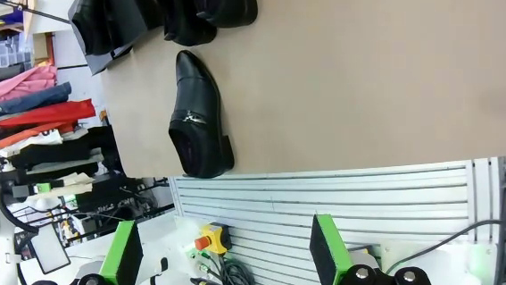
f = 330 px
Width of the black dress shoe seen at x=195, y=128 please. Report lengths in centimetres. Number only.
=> 10.3
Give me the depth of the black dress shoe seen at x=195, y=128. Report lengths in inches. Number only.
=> 24.6
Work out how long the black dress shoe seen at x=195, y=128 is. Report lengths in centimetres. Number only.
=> 26.6
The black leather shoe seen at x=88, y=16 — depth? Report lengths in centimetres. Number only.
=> 73.2
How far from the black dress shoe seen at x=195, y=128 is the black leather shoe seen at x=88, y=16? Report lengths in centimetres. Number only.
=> 41.4
